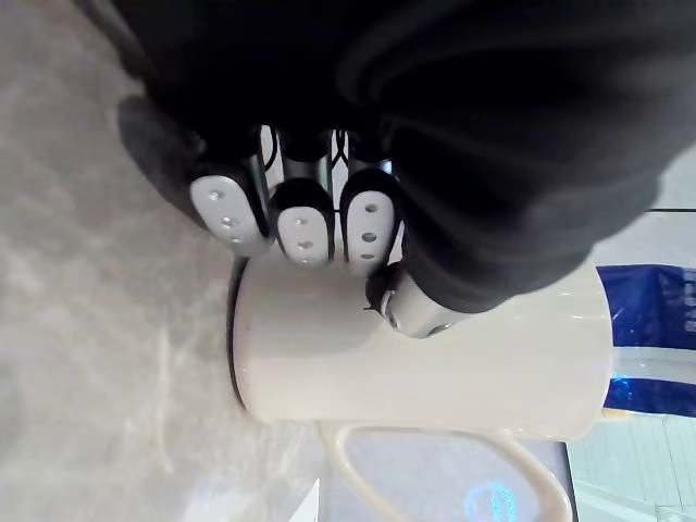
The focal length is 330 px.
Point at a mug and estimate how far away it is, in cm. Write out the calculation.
Position in the image: (520, 370)
Edge pixels: (235, 378), (604, 400)
Span in the image = √((604 - 235)² + (400 - 378)²) = 370 px
Physical span ≈ 14.6 cm
Depth = focal length · physical span / span in the image = 330 · 14.6 / 370 = 13.0 cm
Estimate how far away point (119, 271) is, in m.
0.08
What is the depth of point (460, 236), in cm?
6.3
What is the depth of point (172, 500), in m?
0.11
